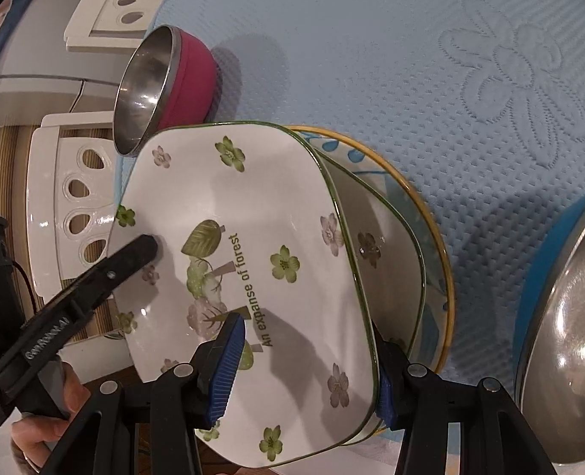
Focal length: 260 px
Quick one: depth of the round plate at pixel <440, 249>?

approximately 11.2 centimetres

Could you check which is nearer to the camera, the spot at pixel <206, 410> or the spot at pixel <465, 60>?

the spot at pixel <206, 410>

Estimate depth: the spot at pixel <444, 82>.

approximately 10.3 centimetres

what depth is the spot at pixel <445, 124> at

approximately 10.7 centimetres

